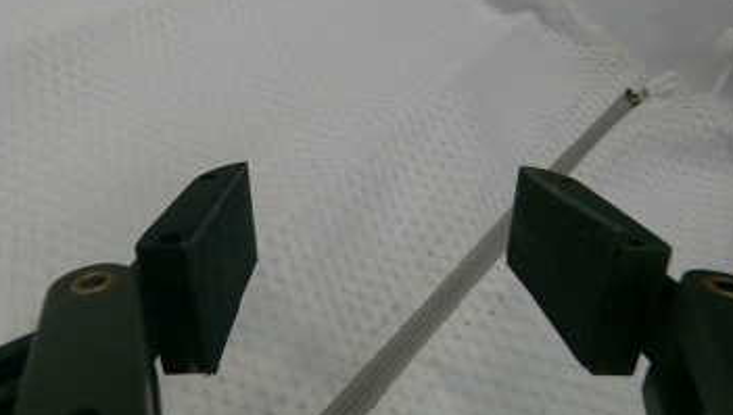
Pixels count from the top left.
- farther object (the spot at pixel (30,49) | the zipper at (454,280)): The spot at pixel (30,49)
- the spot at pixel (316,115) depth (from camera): 8.9 inches
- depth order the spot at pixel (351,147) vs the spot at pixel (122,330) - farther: The spot at pixel (351,147)
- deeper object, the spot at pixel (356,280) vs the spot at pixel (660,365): The spot at pixel (356,280)
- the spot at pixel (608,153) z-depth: 9.6 inches
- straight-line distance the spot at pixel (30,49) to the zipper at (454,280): 9.3 inches
